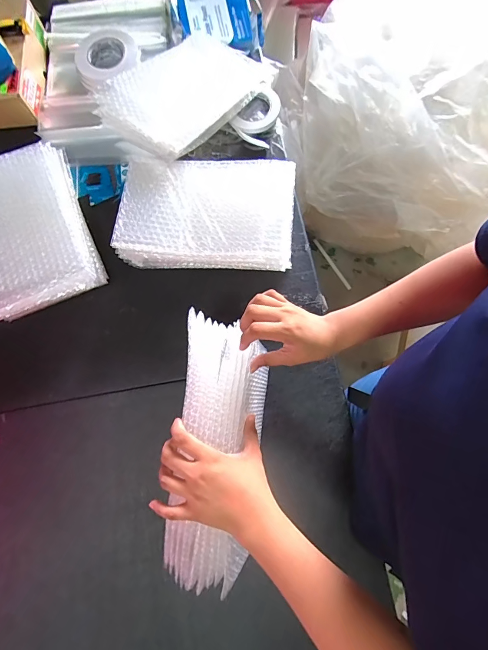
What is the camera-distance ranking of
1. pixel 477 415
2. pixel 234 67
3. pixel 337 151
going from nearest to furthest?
pixel 477 415 → pixel 234 67 → pixel 337 151

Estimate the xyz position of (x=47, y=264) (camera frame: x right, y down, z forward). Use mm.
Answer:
(-328, -102, 568)

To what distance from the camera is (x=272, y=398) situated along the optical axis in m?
0.59

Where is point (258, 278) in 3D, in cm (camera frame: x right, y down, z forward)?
(2.6, -8.7, 63.1)

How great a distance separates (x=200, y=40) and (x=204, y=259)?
49.8 cm

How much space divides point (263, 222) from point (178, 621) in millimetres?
644

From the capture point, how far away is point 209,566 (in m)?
0.38

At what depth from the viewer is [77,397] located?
0.59m

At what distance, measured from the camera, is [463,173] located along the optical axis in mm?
787

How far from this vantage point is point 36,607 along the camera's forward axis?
52.3cm

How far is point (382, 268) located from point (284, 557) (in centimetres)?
127.7

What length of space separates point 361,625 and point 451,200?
878mm

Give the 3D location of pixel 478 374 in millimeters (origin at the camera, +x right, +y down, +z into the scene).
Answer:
(133, 28, 193)

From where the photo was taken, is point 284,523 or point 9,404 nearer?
point 284,523

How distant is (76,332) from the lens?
0.63m

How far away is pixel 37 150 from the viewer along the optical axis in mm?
615

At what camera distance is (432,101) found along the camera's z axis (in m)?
0.71

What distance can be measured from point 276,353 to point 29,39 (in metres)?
0.83

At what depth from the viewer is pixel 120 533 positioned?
552 mm

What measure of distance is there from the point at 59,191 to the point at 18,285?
0.19 metres

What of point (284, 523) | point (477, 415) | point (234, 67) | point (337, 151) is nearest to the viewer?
point (477, 415)

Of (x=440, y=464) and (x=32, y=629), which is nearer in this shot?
(x=440, y=464)

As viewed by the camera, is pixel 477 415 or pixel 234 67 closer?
pixel 477 415
